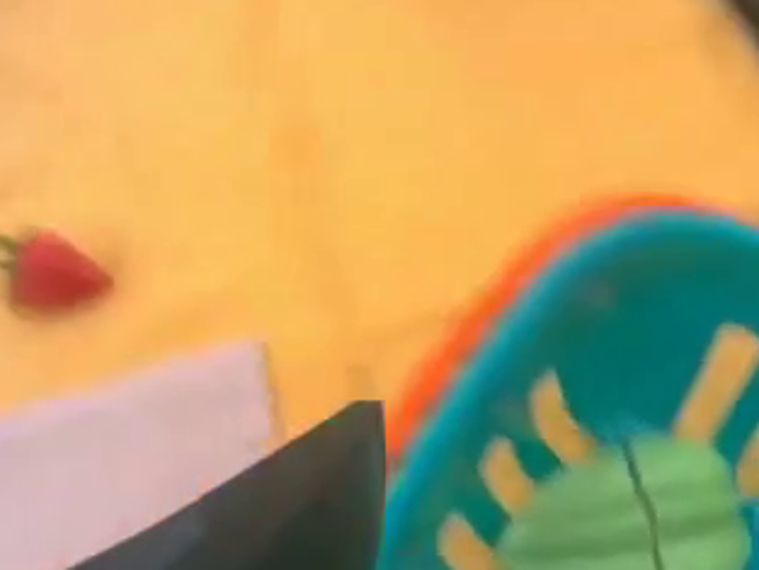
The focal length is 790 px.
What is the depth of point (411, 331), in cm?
31.5
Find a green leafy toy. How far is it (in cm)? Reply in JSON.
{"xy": [629, 522], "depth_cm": 24.3}
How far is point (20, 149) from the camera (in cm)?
36.3
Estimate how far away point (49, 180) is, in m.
0.354
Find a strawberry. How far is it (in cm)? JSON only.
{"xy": [54, 268], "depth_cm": 30.9}
